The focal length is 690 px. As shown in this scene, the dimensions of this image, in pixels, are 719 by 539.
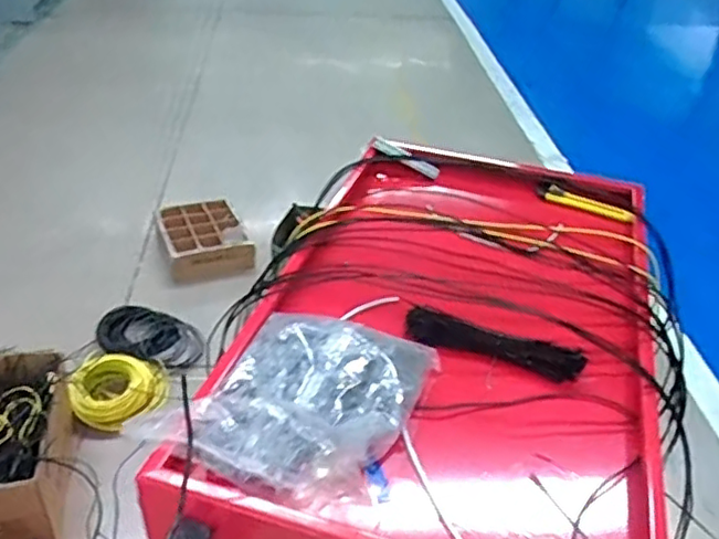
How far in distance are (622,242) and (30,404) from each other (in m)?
1.295

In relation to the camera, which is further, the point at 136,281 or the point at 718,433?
the point at 136,281

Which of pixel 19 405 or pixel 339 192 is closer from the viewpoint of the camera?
pixel 339 192

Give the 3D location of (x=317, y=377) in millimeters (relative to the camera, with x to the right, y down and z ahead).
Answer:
(-38, 97, 617)

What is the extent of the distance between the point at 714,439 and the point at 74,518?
1531 millimetres

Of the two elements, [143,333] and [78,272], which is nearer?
[143,333]

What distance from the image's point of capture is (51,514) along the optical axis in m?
1.405

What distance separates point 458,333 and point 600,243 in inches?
9.34

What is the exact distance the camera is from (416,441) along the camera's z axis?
0.680m

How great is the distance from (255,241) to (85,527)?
1.136 metres

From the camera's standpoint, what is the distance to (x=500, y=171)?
105.8cm

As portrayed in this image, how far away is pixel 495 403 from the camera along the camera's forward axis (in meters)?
0.693

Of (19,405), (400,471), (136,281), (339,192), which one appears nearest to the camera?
(400,471)

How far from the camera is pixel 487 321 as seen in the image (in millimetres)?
788

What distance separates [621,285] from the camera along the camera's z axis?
79.1 centimetres

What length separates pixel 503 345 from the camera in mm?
726

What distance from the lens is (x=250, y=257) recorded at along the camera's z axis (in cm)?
225.1

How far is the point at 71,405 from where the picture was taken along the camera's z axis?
168.1cm

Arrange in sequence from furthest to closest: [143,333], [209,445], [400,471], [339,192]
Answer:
[143,333] → [339,192] → [400,471] → [209,445]

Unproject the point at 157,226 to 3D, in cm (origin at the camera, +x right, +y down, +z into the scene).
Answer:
(-68.4, -14.4, 232.1)

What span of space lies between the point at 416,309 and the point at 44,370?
114.4 cm

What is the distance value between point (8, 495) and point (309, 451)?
106.6 centimetres

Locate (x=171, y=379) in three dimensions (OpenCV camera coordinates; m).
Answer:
(-0.493, 0.289, 1.802)
